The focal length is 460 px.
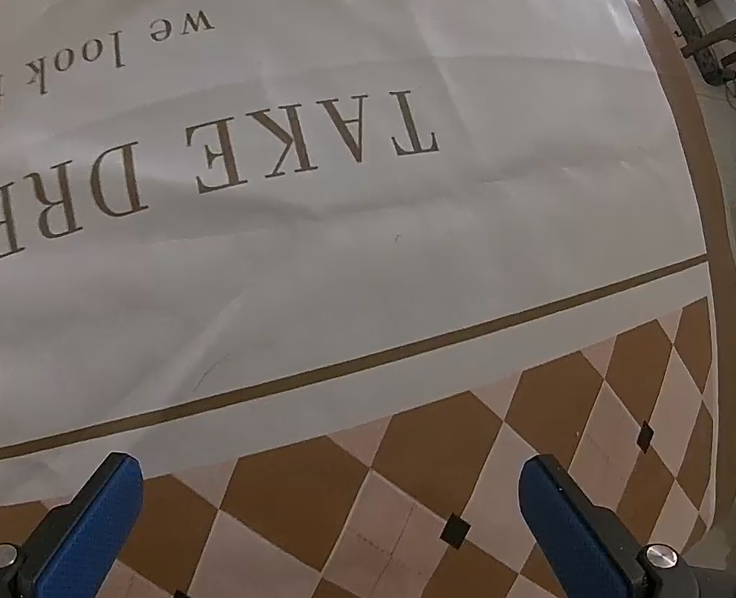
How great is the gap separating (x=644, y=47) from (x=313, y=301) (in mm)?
265

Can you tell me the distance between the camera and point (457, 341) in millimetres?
182

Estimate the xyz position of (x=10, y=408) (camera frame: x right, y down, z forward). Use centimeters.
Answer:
(-13.9, 4.1, 13.5)

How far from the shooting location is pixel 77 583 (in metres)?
0.063

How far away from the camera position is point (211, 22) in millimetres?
158

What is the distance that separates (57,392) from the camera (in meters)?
0.141

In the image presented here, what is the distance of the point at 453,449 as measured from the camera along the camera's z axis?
0.593 ft

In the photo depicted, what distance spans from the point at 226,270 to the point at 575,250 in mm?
154

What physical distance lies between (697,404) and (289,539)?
0.247 meters

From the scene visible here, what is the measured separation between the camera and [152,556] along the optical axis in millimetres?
148

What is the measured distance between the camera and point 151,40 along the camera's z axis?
0.152 m

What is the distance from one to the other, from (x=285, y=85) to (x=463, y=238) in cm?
9.4

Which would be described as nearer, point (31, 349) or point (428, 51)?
point (31, 349)

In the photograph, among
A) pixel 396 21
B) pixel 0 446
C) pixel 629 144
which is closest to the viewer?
pixel 0 446

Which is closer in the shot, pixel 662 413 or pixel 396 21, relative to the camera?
pixel 396 21

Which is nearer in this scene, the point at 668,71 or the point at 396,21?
the point at 396,21

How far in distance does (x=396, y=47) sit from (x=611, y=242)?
137mm

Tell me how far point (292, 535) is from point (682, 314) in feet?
0.775

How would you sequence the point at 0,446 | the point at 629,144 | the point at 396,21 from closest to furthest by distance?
1. the point at 0,446
2. the point at 396,21
3. the point at 629,144

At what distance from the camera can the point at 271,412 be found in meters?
0.162

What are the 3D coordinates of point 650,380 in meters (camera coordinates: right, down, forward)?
(0.154, 0.041, 0.212)

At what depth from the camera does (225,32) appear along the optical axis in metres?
0.160

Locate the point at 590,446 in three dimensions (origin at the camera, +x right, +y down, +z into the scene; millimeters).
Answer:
(112, 71, 200)
